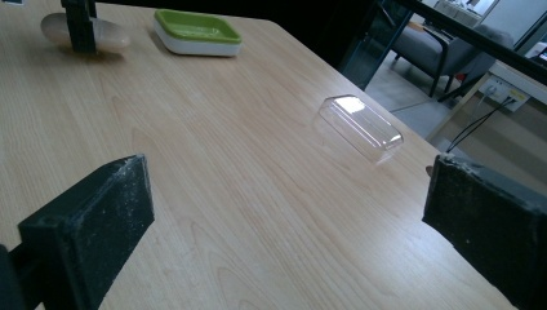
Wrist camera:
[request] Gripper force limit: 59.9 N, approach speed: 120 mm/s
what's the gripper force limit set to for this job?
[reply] The gripper force limit is 59.9 N.
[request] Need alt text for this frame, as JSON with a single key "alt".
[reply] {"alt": "Wrist camera view of a wood-grain table with a clear plastic cover and a green and white dish"}
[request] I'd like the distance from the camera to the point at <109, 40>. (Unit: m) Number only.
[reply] 0.346
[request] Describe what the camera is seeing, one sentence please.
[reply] A wooden-looking tabletop seen between two dark gripper fingers, with a clear plastic cover, a green and white dish and a beige rounded object held by another dark gripper or tool, and an office area behind.
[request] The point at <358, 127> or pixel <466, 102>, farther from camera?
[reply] pixel <466, 102>
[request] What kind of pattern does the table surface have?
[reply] It has a light wood-grain pattern.
